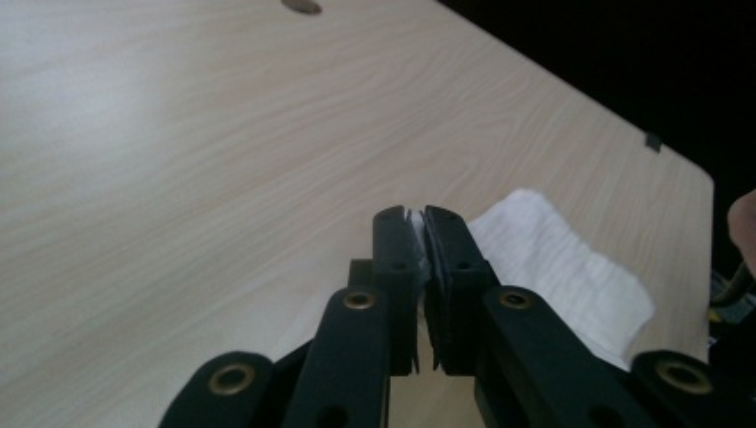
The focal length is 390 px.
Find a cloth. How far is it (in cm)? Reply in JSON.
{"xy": [583, 295], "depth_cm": 28.4}
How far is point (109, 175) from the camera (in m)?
0.232
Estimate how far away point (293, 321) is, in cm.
21.1
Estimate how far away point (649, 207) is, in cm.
40.1
